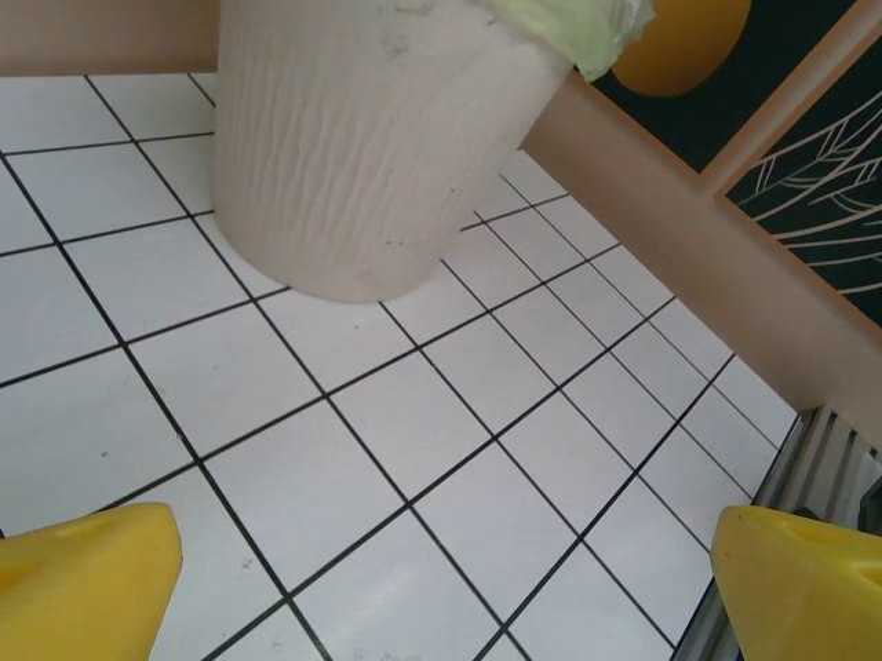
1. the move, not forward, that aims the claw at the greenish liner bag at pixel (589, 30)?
82 mm to the right / 90 mm up
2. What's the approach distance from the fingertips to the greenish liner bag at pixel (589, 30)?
Approx. 282 mm
